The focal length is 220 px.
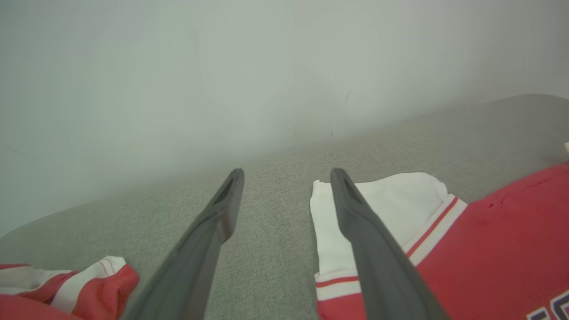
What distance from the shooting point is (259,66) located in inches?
14.27

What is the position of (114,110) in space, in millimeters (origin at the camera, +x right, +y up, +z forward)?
(-276, 97, 335)

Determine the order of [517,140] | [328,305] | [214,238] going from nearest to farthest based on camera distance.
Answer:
[214,238], [328,305], [517,140]

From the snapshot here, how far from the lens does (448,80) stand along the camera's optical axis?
1.668 ft

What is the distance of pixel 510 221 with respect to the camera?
0.672 feet

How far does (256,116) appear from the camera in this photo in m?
0.417

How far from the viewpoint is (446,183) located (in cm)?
25.9

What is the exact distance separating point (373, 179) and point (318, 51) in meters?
0.252

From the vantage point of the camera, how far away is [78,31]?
26.3 cm

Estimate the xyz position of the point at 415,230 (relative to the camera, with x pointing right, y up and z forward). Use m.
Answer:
(0.126, -0.059, 0.206)

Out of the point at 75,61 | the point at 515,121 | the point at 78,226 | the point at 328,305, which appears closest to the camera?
the point at 328,305

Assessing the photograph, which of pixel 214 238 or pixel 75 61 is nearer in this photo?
pixel 214 238

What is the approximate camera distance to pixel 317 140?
0.501m

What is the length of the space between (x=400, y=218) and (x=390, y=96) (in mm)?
367

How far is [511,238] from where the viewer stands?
7.53 inches

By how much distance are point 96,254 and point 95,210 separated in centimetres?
8.0

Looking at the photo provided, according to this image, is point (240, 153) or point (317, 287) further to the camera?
point (240, 153)

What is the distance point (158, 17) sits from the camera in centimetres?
28.2

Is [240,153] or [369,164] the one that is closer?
[369,164]

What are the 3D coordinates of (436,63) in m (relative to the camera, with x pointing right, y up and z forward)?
(0.336, 0.239, 0.467)

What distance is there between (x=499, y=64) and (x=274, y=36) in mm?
605

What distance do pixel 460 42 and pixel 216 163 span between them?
1.953ft

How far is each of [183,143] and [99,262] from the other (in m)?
0.259
